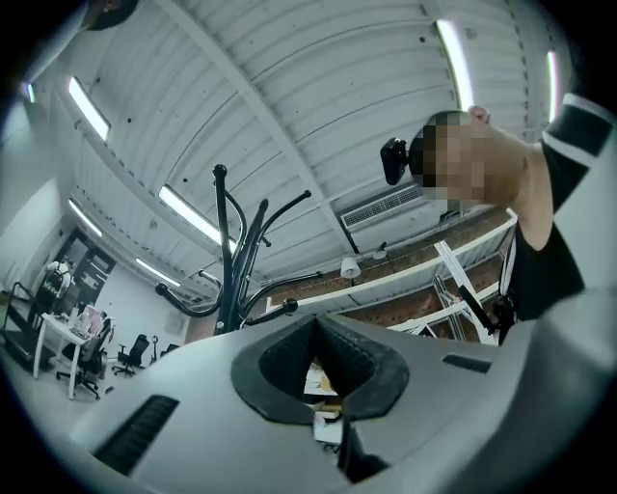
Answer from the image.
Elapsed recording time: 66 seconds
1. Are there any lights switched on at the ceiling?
Yes, several ceiling lights are switched on.
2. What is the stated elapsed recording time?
66 seconds
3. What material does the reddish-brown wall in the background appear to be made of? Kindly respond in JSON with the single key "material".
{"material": "brick"}
4. Tell me the distance from the viewpoint to pixel (369, 230). (Unit: meters)
1.71
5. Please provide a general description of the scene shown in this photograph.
The photograph is a wide-angle, upward-looking view of an indoor workspace with a pale ribbed ceiling and several strip lights. A black stand with curved arms rises near the centre, and a person with a dark device on the head leans in from the right. A white table and black office chairs are visible on the left, while a grey gripper occupies the foreground.
